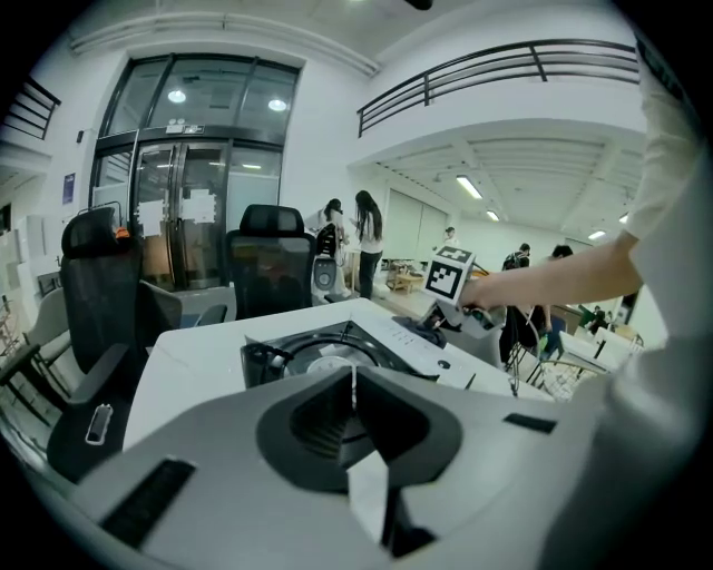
Find the distance between the burner located at (323, 354) and the camera. Its depth is about 0.24 meters.
Find the distance between the surface at (283, 173) and the camera. Its depth is about 2.35 meters.
Find the distance between the surface at (247, 386) and the camera. Its depth is about 0.16 meters.
Find the distance between the surface at (402, 182) and the camera. Its depth is about 3.68 meters.
Find the distance between the surface at (410, 246) and the camera. Its depth is about 4.61 meters.
Find the distance between the surface at (455, 186) and the camera. Its depth is about 3.43 meters.
